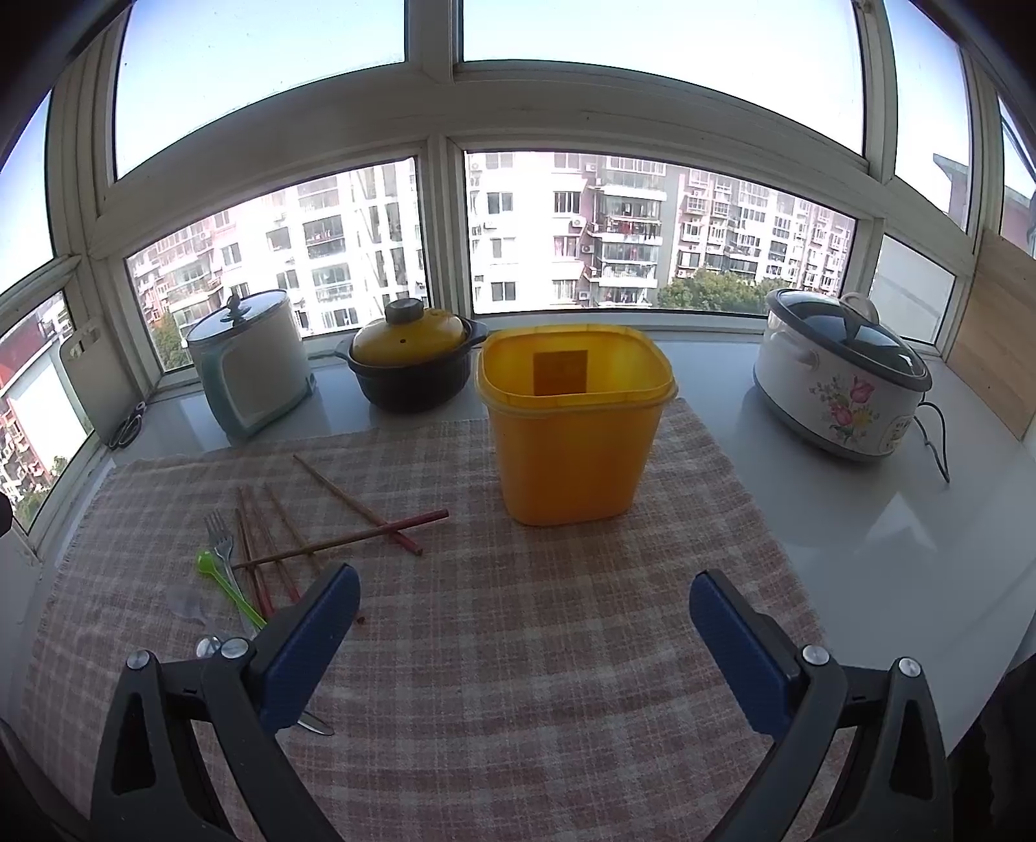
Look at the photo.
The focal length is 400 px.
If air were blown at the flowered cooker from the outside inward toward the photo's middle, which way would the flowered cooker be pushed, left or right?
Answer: Left
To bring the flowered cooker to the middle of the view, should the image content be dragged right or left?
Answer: Left
